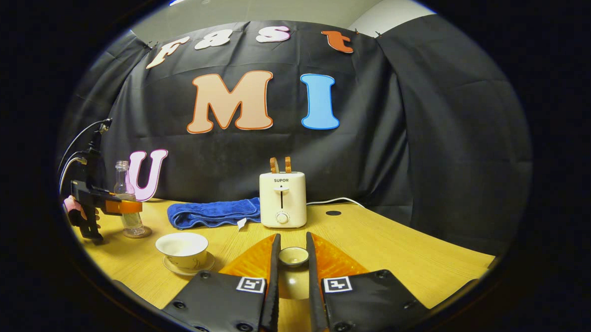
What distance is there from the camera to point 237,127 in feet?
2.083

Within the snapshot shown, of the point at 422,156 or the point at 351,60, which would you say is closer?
the point at 422,156

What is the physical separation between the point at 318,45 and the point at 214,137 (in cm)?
78.3

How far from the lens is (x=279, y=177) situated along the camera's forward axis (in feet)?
1.359

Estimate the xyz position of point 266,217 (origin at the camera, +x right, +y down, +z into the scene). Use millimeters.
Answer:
(-81, 167, 425)

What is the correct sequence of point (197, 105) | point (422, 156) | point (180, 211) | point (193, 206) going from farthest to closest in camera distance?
1. point (197, 105)
2. point (422, 156)
3. point (193, 206)
4. point (180, 211)

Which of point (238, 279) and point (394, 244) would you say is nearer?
point (238, 279)

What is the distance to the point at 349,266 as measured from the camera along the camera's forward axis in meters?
0.083

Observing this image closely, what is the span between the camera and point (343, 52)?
661 millimetres

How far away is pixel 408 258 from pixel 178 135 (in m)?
0.960

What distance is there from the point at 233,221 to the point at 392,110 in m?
0.844

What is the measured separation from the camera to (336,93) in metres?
0.659

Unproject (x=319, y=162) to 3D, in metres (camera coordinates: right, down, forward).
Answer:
(0.101, -0.016, 0.675)

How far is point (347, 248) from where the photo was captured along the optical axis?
27.8 cm

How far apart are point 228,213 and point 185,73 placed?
83.9 cm

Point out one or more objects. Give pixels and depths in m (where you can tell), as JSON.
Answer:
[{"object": "wooden table", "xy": [400, 252], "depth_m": 0.218}, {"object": "folded blue towel", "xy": [213, 212], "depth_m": 0.461}, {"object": "bottle", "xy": [132, 221]}, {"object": "open white teacup", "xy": [182, 249]}, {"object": "teacup lid", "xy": [294, 256], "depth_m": 0.113}, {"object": "white toaster", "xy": [281, 200], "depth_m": 0.409}]

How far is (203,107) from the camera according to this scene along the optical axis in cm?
58.5

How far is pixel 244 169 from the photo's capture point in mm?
681
